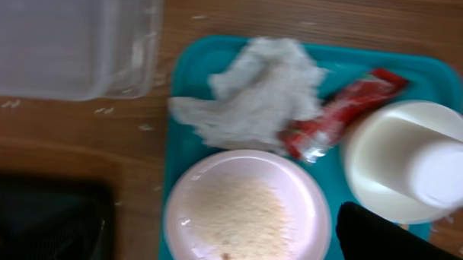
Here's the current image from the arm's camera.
Could you estimate how far the rice is from the gripper's fingertips in each direction? Please give signed x, y, z in centimeters, where the axes are x right, y down, z forward. (2.1, 7.1, 19.9)
Give the 3D coordinates of the small white ceramic cup relative to the camera origin, in centimeters, with the axis convention x right, y down, z forward. (16.1, 3.0, 20.1)
